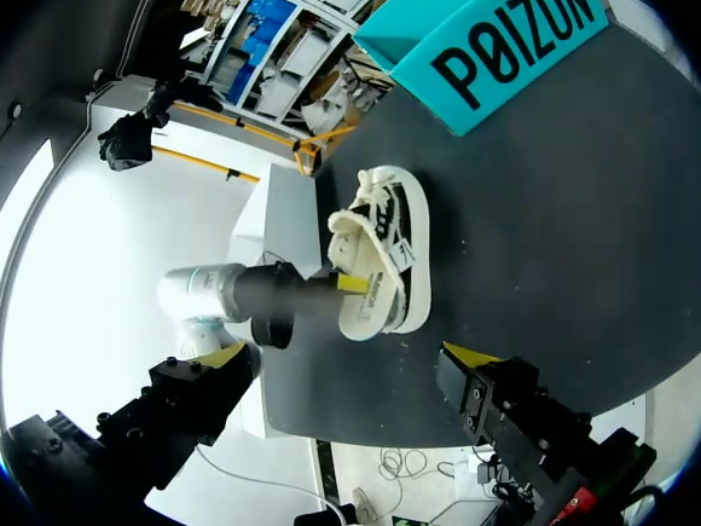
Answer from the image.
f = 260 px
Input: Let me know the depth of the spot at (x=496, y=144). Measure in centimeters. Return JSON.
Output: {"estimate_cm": 27.7}
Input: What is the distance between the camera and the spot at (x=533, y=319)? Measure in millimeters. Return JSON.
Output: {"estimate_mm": 210}
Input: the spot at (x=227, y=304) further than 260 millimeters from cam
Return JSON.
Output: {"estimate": true}
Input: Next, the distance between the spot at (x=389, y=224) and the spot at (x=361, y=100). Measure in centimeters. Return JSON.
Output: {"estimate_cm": 168.6}
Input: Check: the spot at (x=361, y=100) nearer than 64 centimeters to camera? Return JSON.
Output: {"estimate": false}
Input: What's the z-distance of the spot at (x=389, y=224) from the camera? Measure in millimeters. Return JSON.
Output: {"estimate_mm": 319}
